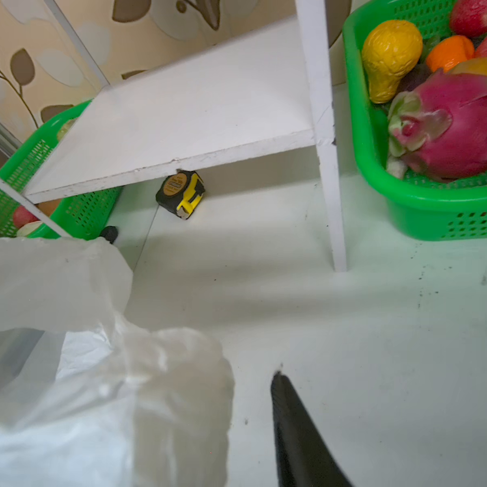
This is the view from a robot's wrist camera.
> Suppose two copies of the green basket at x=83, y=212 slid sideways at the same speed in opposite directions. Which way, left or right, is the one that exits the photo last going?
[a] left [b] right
b
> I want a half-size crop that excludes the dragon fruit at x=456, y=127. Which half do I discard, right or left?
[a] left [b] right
b
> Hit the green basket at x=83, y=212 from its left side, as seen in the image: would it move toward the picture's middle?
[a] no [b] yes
b
